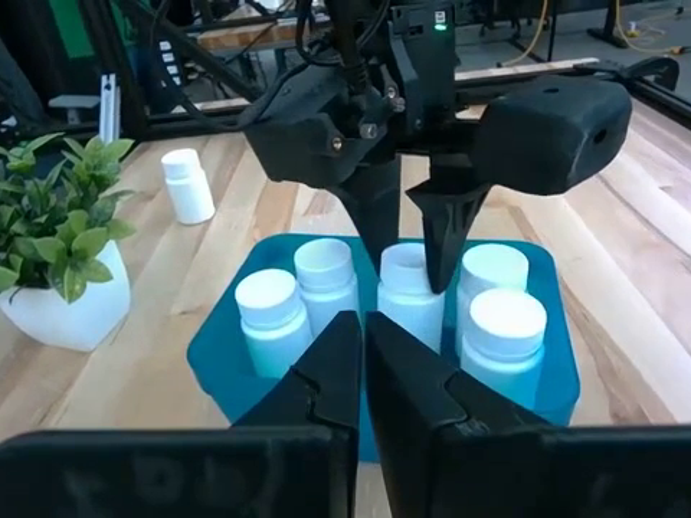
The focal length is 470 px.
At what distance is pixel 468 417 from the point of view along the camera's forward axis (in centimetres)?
6.2

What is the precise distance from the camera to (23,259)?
0.279 m

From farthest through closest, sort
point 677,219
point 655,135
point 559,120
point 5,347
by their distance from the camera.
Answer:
point 655,135, point 677,219, point 5,347, point 559,120

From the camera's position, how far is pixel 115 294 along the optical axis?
0.352 meters

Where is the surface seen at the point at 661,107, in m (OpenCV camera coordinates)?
(0.394, -0.190, 0.595)

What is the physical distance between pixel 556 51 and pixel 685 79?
1.006 m

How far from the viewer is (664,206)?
0.422 metres

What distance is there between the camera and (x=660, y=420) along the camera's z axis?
0.837ft

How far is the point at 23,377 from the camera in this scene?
32.3cm

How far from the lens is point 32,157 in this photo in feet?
0.901

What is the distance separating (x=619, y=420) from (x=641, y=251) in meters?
0.171

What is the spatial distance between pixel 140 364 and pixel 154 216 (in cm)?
23.1

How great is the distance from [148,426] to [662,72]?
2.499 ft

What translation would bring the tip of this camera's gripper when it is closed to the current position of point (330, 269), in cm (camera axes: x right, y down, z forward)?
(-1.5, -1.1, 16.9)

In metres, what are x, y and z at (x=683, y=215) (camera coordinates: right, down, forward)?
(0.288, -0.037, 0.408)

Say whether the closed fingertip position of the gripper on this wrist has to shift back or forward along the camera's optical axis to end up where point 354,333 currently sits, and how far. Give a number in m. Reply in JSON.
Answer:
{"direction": "back", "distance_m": 0.018}

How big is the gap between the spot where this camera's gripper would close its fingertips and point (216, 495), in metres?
0.077

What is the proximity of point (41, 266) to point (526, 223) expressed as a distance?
379 mm

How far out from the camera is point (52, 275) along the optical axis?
26.7 cm

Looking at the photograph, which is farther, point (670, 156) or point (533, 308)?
point (670, 156)

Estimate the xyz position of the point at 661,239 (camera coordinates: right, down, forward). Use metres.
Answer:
(0.253, -0.016, 0.383)

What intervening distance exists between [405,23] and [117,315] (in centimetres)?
29.8

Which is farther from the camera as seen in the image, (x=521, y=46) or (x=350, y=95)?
(x=521, y=46)

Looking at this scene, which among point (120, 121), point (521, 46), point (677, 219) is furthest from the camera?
point (521, 46)

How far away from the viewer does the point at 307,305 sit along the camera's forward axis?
0.291 metres

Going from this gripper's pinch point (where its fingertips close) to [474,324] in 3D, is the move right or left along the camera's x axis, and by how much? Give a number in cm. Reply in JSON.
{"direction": "right", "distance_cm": 5.6}

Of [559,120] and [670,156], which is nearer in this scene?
[559,120]
